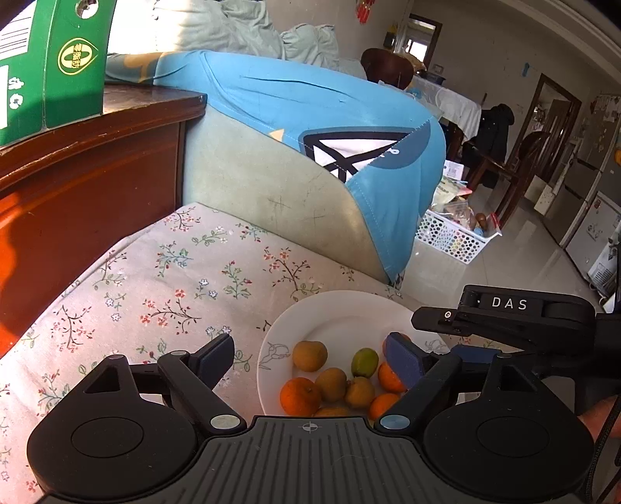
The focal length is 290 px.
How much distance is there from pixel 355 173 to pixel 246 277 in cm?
16.1

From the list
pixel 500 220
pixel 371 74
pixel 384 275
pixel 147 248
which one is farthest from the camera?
pixel 500 220

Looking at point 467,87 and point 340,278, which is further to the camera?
point 467,87

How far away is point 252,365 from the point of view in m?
0.238

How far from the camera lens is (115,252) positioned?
0.282m

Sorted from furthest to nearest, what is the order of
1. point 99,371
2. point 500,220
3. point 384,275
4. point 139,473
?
point 500,220 → point 384,275 → point 99,371 → point 139,473

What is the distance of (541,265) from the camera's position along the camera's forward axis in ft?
5.237

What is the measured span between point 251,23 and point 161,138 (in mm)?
620

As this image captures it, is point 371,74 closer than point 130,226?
No

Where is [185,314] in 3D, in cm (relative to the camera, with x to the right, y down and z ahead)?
(-12.0, 4.4, 25.7)

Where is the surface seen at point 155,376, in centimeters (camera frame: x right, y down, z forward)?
(-5.3, 3.7, 8.3)

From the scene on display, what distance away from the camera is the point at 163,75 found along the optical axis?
0.298 metres

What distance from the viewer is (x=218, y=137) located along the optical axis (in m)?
0.327

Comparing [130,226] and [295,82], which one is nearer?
[295,82]

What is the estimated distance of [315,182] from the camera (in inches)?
12.51

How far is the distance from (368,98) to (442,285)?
36.69 inches

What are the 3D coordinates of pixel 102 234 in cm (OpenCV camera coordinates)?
(-23.4, -3.8, 26.3)

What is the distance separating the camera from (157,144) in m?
0.285

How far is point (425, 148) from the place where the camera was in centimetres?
26.0

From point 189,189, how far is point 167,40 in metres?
0.325

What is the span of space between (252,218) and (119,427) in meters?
0.342

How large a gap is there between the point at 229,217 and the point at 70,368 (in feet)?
0.881

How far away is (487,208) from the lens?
1930 millimetres
